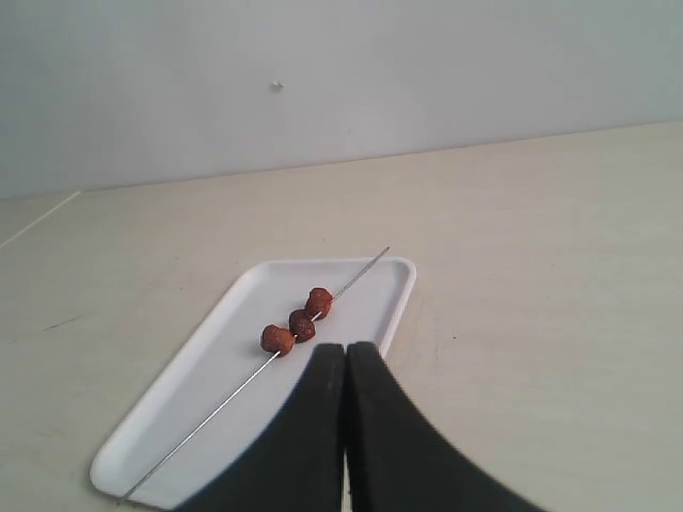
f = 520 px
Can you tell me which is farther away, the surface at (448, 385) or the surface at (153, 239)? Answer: surface at (153, 239)
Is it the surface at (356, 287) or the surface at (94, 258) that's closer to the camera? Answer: surface at (356, 287)
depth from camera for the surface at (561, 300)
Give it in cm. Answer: 40.3
